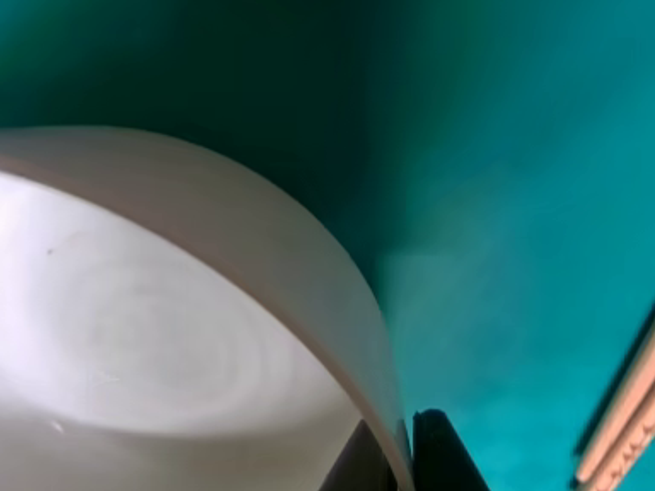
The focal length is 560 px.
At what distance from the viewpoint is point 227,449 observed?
0.142 meters

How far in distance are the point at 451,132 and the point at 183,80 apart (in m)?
0.048

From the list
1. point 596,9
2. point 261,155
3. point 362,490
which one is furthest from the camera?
point 261,155

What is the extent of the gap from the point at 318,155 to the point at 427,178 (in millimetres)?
21

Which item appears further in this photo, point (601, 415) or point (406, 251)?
point (601, 415)

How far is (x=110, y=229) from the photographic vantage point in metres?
0.118

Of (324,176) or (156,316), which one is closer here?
(324,176)

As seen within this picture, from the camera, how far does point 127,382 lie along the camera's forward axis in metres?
0.139

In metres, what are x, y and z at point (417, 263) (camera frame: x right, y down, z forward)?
(0.019, 0.004, 0.116)

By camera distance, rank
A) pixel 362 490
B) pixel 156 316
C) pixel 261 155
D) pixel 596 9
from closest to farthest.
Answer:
pixel 362 490 → pixel 596 9 → pixel 261 155 → pixel 156 316

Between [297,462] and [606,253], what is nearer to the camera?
[606,253]

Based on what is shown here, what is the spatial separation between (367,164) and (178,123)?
0.035 m

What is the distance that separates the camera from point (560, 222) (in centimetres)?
10.8

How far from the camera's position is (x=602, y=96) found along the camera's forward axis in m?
0.093

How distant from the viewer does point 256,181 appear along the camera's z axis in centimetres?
10.5

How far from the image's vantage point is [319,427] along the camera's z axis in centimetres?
13.2

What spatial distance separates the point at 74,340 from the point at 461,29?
4.20 inches

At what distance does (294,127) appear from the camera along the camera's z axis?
103mm

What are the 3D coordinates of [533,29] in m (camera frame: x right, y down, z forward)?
(0.035, -0.036, 0.089)

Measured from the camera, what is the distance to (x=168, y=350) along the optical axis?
0.133m

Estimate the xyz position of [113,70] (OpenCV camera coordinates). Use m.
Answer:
(-0.036, -0.030, 0.101)

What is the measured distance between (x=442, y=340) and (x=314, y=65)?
68 millimetres

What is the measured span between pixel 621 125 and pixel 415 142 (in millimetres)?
39
